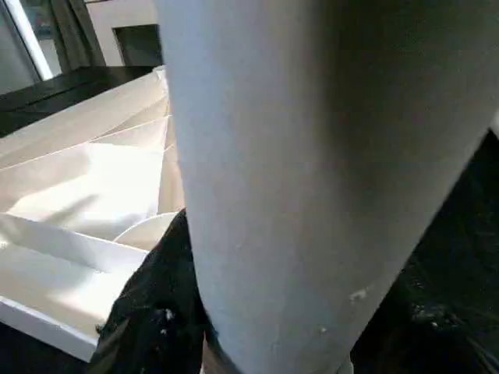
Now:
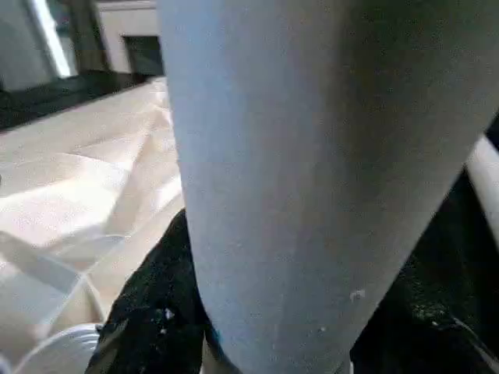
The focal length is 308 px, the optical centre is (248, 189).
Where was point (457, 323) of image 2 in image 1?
on the gripper
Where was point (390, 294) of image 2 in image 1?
on the gripper
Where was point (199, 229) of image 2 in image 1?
on the gripper
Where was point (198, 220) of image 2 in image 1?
on the gripper
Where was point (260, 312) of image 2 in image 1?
moved
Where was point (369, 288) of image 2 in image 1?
on the gripper
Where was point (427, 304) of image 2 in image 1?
on the gripper
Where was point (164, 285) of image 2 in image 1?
on the gripper
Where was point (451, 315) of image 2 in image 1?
on the gripper
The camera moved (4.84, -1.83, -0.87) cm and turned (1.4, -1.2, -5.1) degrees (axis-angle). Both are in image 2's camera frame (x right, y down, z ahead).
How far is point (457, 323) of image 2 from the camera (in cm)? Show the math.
Match in image 1: it moves with the camera, so can't triangulate
Depth by eye ~ 6.3 cm
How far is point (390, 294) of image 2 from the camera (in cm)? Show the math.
Match in image 1: it moves with the camera, so can't triangulate
Depth by eye ~ 7.2 cm
